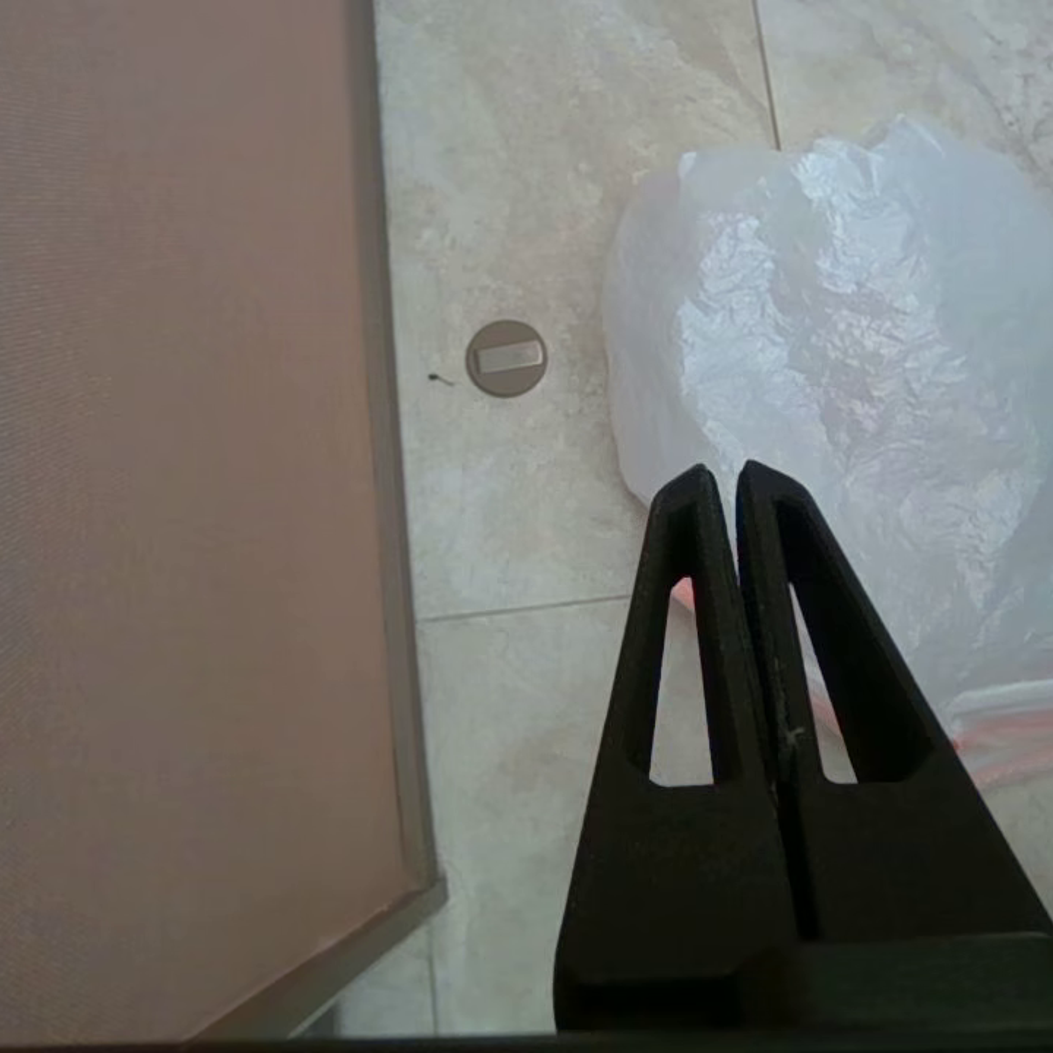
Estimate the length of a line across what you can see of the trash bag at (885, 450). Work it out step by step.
Real size ≈ 41.8 cm
Edges: (790, 153), (991, 782)
Size in the image = √((991 - 790)² + (782 - 153)²) = 660 px
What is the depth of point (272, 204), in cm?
50.4
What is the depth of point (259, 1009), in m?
0.384
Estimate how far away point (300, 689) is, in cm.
46.0
